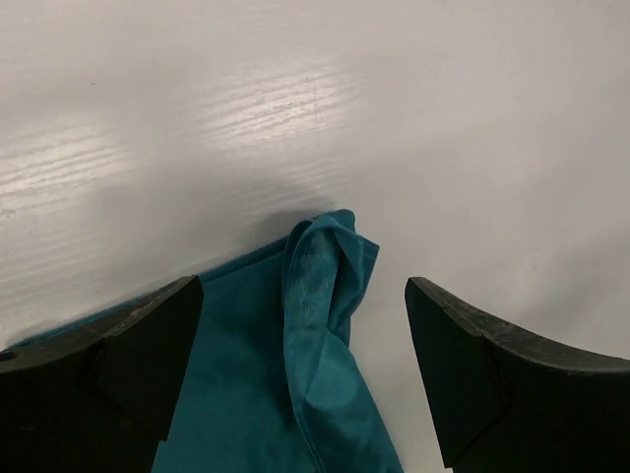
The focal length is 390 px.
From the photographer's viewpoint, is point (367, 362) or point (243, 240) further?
point (367, 362)

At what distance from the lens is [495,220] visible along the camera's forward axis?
28.1cm

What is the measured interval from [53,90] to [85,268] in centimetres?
8.2

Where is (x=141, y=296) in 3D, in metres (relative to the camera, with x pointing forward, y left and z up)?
(0.199, 0.092, -0.028)

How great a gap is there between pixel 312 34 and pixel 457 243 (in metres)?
0.165

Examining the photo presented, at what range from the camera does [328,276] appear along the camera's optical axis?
0.631ft

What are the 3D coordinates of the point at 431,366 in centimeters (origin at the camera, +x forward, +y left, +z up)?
(12.0, -3.6, -3.9)

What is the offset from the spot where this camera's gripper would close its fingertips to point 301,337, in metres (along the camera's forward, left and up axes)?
(0.048, 0.002, -0.033)

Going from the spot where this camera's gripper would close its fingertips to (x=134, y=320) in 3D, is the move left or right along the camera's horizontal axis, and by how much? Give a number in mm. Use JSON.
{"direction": "left", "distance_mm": 41}

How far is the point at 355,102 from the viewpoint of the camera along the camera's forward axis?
22.1cm

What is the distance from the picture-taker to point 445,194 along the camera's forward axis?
0.259 metres

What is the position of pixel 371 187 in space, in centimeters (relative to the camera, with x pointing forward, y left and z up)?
(23.7, -3.3, 3.3)

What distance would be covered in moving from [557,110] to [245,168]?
23.6cm

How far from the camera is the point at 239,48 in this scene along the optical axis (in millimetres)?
192

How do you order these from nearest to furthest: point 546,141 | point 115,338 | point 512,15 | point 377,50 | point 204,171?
1. point 115,338
2. point 204,171
3. point 377,50
4. point 512,15
5. point 546,141

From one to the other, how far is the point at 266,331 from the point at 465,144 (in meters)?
0.177

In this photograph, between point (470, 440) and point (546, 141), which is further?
point (546, 141)

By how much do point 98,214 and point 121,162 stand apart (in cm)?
2.7

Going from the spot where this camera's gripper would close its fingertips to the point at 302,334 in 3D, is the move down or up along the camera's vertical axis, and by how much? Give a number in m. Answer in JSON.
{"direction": "down", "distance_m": 0.031}

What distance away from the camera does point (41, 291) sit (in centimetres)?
18.1

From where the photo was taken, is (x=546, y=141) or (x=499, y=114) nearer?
(x=499, y=114)

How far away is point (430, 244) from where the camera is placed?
0.263 m

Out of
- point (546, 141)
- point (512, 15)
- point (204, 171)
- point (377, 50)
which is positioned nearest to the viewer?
point (204, 171)

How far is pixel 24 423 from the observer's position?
0.061 m

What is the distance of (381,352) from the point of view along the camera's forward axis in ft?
0.874

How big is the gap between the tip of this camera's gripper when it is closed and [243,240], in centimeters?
7.5

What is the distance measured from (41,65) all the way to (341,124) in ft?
0.472
